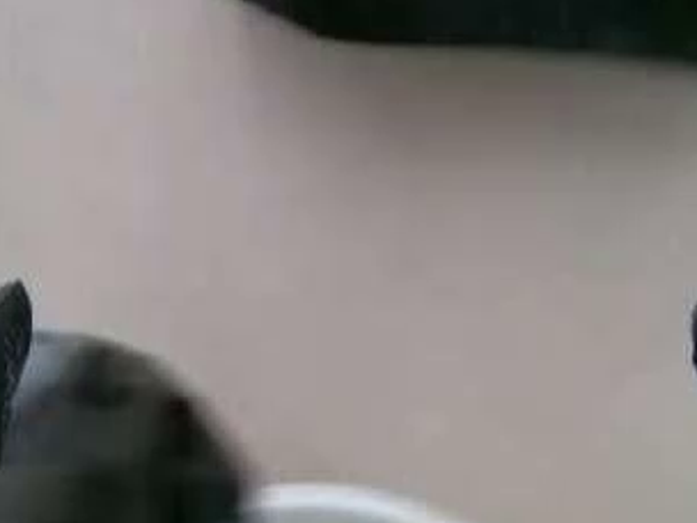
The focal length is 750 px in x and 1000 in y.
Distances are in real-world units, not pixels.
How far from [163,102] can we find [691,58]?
0.304m

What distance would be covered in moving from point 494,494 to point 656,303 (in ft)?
0.498

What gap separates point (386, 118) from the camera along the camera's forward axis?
43.7 centimetres

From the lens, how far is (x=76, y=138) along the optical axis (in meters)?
0.514

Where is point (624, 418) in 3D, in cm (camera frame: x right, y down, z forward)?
(16.3, 7.0, 45.9)

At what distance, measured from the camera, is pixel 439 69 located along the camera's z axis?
41.7 centimetres

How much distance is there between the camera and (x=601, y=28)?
0.338m

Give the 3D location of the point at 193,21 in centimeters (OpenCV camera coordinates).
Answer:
(-9.6, -11.0, 45.1)

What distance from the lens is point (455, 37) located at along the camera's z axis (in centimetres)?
34.8

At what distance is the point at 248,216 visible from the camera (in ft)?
1.617

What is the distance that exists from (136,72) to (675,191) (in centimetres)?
32.3

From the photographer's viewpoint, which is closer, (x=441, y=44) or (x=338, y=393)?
(x=441, y=44)

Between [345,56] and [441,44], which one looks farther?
[345,56]

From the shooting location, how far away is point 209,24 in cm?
44.7

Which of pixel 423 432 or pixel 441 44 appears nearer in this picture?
pixel 441 44

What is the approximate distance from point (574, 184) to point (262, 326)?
223 mm

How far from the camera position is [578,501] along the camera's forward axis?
0.493m

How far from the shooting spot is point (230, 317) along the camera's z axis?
1.738 feet

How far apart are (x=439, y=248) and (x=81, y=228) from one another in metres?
0.270

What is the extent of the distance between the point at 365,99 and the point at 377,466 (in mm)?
207

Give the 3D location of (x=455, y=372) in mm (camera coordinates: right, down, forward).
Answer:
(67, 54, 488)
